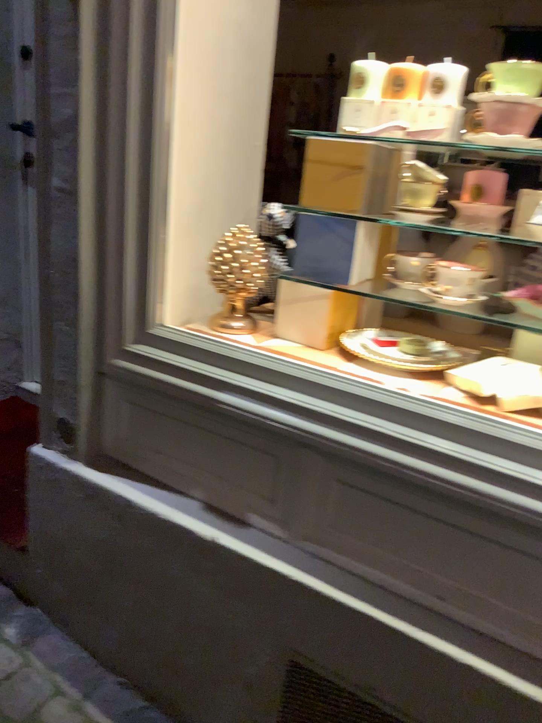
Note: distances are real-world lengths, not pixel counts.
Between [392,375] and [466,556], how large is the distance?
0.36m

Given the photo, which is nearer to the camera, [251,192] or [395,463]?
[395,463]

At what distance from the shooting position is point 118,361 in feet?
4.30

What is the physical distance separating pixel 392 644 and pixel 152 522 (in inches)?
20.9

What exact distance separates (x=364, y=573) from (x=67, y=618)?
2.77 feet

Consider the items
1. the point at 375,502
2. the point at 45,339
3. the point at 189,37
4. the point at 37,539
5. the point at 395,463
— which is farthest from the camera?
the point at 37,539

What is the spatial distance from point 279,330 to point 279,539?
0.48 metres

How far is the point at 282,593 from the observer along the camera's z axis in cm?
111

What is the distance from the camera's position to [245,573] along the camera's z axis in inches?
45.1

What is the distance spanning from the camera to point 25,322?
87.4 inches

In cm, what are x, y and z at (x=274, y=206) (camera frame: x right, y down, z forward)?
(1, -36, 148)

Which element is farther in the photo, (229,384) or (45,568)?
(45,568)

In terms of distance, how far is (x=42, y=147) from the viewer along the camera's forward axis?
123 cm

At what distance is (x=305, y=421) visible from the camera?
42.8 inches

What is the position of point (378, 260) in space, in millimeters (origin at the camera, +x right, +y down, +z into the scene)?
(250, -216, 1379)

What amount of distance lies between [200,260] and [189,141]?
0.91 feet

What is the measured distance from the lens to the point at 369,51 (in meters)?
4.21

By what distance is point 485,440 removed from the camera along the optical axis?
0.95 m

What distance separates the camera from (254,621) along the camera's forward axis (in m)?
1.16

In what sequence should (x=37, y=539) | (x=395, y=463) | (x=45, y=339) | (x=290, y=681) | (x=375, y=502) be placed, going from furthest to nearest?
(x=37, y=539) → (x=45, y=339) → (x=290, y=681) → (x=375, y=502) → (x=395, y=463)

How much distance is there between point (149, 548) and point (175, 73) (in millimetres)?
988

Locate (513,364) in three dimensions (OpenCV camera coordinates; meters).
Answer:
(0.47, 0.02, 1.16)

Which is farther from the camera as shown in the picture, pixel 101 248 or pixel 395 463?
pixel 101 248
